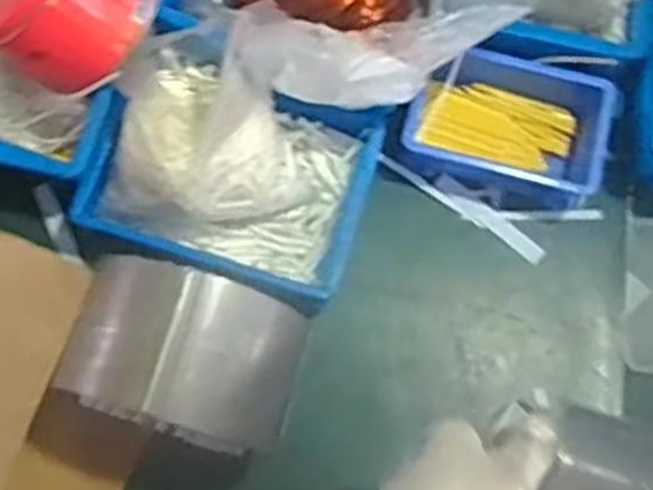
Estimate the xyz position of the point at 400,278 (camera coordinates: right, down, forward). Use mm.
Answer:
(56, 25, 723)

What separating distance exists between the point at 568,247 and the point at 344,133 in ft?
0.65

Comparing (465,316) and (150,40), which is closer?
(150,40)

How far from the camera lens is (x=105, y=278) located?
1.907 ft

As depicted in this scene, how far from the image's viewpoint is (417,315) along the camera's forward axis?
71.8 centimetres

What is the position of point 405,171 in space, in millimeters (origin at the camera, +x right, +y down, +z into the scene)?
(63, -60, 735)

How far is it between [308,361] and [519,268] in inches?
7.19

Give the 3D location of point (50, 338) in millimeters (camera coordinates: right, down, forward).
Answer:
(-188, 63, 608)

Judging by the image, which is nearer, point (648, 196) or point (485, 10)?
point (485, 10)

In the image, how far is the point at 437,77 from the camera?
2.431 feet

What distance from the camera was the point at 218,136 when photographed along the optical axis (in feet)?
2.04

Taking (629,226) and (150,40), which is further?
(629,226)

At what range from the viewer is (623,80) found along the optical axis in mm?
726

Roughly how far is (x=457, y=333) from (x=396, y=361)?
5.2 centimetres

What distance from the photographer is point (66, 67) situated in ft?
2.08

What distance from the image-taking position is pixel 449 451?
464 millimetres

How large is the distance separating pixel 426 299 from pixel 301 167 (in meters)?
0.14

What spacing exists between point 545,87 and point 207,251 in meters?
0.30

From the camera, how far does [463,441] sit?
1.557 ft

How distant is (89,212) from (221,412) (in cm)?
19.6

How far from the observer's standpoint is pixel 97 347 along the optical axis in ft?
1.84
